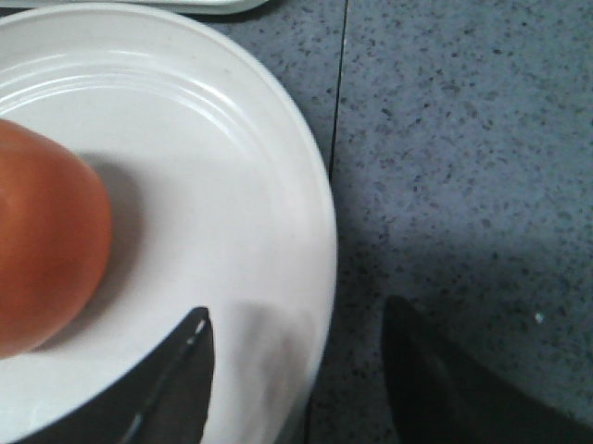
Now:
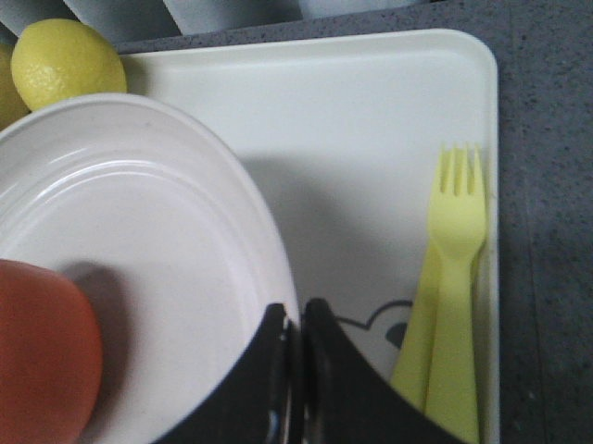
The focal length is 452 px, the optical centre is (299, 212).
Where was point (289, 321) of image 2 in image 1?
on the gripper
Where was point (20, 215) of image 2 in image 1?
out of view
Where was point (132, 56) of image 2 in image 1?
out of view
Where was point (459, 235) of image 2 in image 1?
out of view
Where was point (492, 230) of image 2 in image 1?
out of view
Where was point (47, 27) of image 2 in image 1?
out of view
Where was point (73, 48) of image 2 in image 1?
out of view
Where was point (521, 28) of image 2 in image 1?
out of view
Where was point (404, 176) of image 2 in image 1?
out of view
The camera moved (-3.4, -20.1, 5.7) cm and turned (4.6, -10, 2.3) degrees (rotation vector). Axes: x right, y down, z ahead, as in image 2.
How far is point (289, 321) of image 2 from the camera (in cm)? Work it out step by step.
Match in image 1: it moves with the camera, so can't triangulate
Depth by eye ≈ 10.3 cm
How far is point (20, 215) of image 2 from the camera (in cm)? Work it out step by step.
Match in image 1: out of view, so can't triangulate
Depth by eye ≈ 18.4 cm
